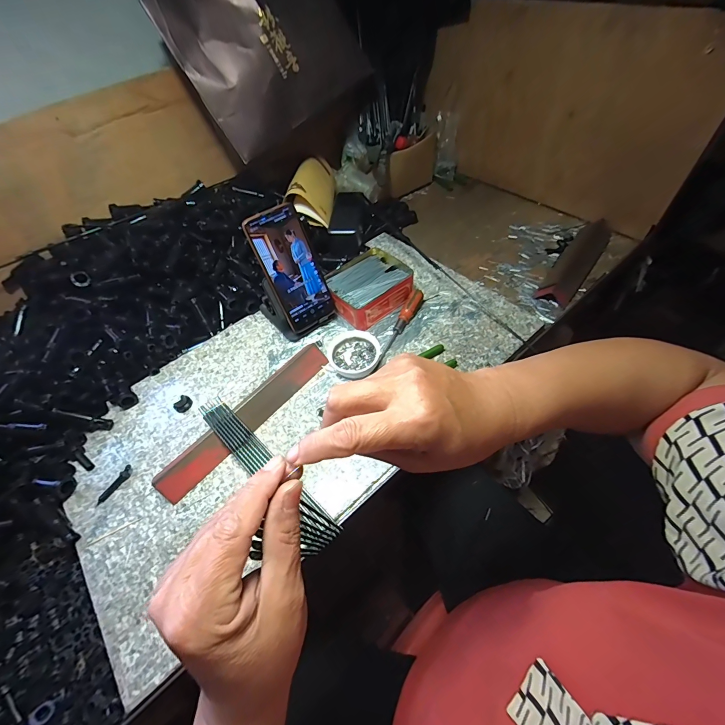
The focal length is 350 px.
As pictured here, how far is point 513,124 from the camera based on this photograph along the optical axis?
2.342 feet

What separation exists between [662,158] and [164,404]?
2.963ft

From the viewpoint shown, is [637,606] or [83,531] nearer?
[637,606]

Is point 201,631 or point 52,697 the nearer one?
point 201,631

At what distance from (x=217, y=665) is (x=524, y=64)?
2.931 feet

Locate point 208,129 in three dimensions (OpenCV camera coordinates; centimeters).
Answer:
(-27.5, -41.6, 62.5)

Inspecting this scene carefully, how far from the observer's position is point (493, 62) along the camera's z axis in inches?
26.48

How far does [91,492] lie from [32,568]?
0.306ft

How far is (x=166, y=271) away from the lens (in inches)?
22.40

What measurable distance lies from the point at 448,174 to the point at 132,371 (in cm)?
80.3

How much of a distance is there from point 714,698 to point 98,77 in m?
0.930

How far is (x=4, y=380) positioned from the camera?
0.469m

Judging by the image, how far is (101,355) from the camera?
539mm

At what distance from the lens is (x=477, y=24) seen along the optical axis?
2.166 ft

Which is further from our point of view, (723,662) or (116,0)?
(116,0)

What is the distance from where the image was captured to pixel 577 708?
205mm

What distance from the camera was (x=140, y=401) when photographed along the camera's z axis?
511 millimetres

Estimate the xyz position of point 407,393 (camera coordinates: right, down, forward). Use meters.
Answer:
(0.024, 0.017, 0.191)

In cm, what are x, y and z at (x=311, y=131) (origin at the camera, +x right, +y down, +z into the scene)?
(-10.9, -49.8, 75.3)

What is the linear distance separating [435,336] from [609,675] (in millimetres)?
395

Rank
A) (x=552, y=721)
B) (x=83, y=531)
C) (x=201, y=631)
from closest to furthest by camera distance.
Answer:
(x=201, y=631) → (x=552, y=721) → (x=83, y=531)

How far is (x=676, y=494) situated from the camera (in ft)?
0.791

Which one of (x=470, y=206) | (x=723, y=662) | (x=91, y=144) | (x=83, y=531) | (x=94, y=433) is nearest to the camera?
(x=723, y=662)
